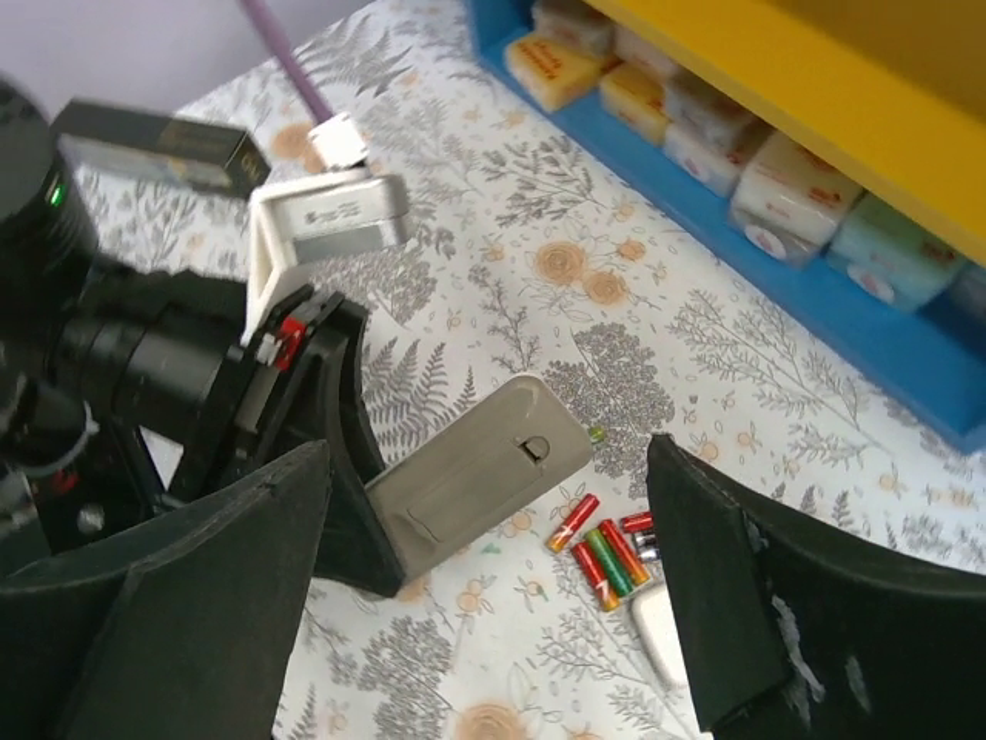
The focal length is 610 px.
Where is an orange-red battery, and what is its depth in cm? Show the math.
Pixel: (583, 555)
Edges: (577, 543), (613, 608)
Apparent size = √((613 - 577)² + (608 - 543)²) = 74 px
Physical size ≈ 4.2 cm
Depth = focal length × physical size / apparent size = 610 × 4.2 / 74 = 34.6 cm
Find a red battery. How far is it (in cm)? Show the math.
Pixel: (580, 515)
Edges: (551, 550), (595, 496)
Apparent size = √((595 - 551)² + (550 - 496)²) = 70 px
Physical size ≈ 4.4 cm
Depth = focal length × physical size / apparent size = 610 × 4.4 / 70 = 38.3 cm
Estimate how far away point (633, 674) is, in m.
0.351
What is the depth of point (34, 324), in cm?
20.4
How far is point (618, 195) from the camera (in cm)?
48.7
